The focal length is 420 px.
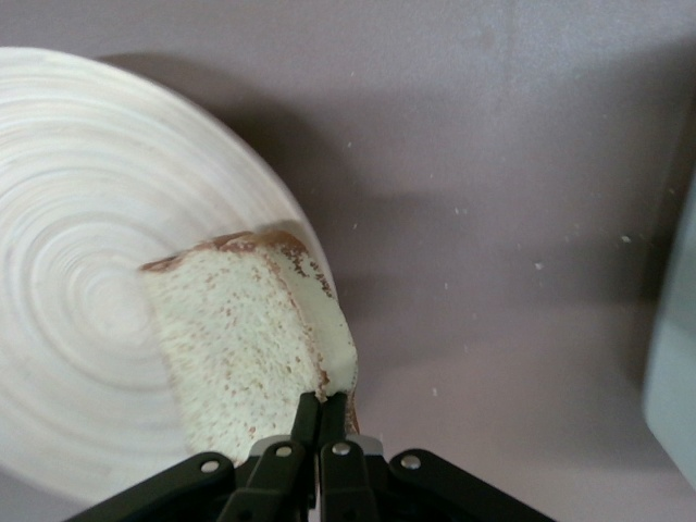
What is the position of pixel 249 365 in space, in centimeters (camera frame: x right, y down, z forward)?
(-4.2, 4.3, 17.6)

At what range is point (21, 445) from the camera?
0.987 feet

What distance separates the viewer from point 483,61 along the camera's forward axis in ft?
0.674

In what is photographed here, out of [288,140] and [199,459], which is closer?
[199,459]

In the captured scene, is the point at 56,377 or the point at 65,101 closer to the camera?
the point at 65,101

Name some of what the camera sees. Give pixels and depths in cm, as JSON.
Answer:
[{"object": "bread", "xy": [239, 343], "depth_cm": 17.8}, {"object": "plate", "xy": [87, 219], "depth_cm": 24.9}]

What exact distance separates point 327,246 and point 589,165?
0.148 metres

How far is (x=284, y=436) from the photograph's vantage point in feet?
0.411

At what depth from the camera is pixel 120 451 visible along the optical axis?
30.3 cm

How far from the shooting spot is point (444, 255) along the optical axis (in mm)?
245

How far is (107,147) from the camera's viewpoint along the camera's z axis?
224mm

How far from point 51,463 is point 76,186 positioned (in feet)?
0.689

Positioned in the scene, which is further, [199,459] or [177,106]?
[177,106]

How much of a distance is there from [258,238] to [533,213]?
150 mm

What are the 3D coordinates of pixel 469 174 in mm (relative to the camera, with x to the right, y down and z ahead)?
(64, -48, 227)

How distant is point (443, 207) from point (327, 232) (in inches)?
2.64

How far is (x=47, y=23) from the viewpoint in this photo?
0.711ft

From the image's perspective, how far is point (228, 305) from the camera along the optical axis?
18.2cm
